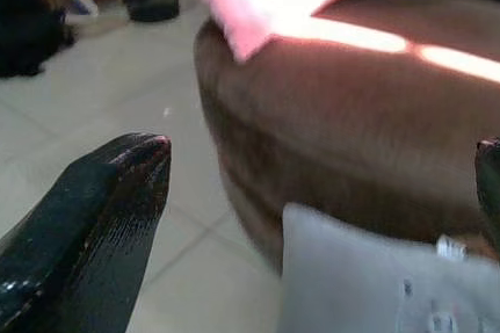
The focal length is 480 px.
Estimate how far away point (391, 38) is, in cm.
65.2
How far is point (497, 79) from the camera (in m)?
0.565
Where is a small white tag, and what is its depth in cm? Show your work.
Position in the image: (451, 250)
Opposite edges: (438, 244), (464, 256)
Size in pixels = √((464 − 438)² + (256 − 244)²) = 29 px
True size ≈ 2.9 cm
Distance from the camera = focal length × true size / size in pixels = 480 × 2.9 / 29 = 48.0 cm
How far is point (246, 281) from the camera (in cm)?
82.2
